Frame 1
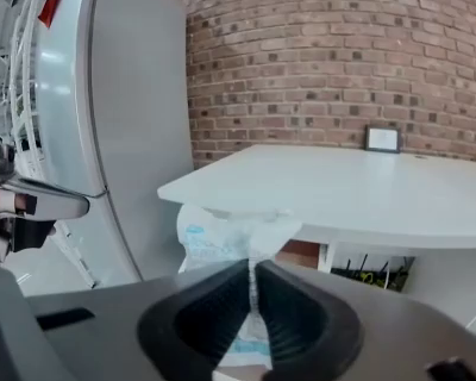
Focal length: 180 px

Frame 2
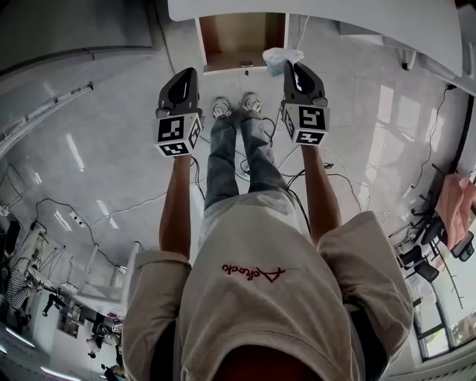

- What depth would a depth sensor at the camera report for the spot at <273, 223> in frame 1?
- roughly 4.6 inches
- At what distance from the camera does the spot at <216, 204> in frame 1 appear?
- roughly 12.3 inches
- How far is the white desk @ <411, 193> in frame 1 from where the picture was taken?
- roughly 11.1 inches
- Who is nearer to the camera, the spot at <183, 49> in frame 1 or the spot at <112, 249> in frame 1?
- the spot at <112, 249> in frame 1
